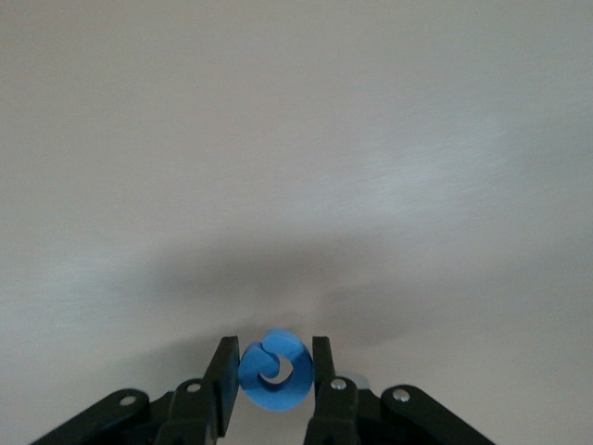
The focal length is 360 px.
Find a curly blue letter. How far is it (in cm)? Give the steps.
Pixel: (269, 386)
Opposite edges: (247, 394), (307, 349)
Span in pixels = √((307 - 247)² + (394 - 349)²) = 75 px
Physical span ≈ 3.1 cm
Depth = focal length × physical span / span in pixels = 360 × 3.1 / 75 = 14.9 cm
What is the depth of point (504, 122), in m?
0.19
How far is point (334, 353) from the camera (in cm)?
19.9
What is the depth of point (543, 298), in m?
0.19
